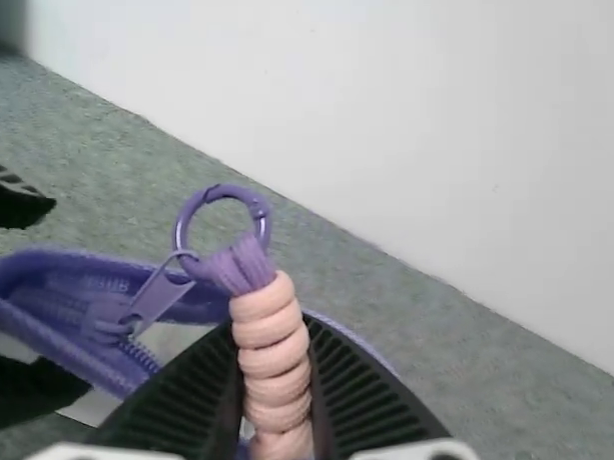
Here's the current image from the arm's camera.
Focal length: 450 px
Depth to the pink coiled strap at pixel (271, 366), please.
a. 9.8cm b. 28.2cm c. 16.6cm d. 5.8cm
a
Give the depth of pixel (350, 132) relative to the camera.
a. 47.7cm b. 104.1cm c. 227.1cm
a
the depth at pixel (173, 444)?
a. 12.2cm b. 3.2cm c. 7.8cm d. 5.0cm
c
